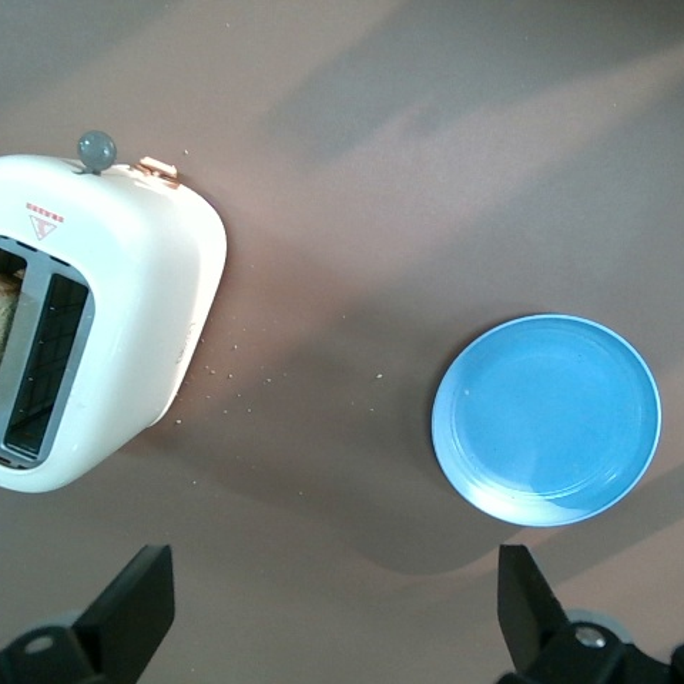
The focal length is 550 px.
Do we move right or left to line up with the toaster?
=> Left.
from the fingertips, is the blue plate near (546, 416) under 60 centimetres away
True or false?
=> True.
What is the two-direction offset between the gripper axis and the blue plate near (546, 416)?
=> Right by 16.9 centimetres, then down by 3.1 centimetres.
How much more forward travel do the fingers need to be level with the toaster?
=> 18.2 centimetres.
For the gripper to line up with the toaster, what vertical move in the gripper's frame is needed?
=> Up by 8.5 centimetres.
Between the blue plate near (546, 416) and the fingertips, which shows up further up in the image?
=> The blue plate near (546, 416).
